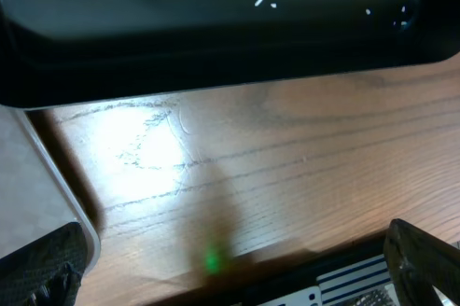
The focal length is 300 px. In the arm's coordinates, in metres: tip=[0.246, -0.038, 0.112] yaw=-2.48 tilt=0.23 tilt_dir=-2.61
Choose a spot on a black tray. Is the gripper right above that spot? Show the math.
Black tray: at (61, 36)
Going straight down, the gripper lands at: (188, 106)
Gap right in the picture ≈ -0.069 m
Gap up in the picture ≈ 0.048 m
Picture right, in the arm's axes = (cos(yaw), sin(yaw)) = (cos(-2.48), sin(-2.48)) = (-0.789, -0.614)
Picture up, in the arm's axes = (-sin(yaw), cos(yaw)) = (0.614, -0.789)
Move = gap right * picture right + gap up * picture up = -0.069 * (-0.789, -0.614) + 0.048 * (0.614, -0.789) = (0.084, 0.004) m
Goal = tip + move = (0.246, -0.038) + (0.084, 0.004) = (0.330, -0.034) m
Distance to move = sqrt(0.084^2 + 0.004^2) = 0.084 m
Lined up (within 0.02 m)? 0.084 >= 0.02, so no
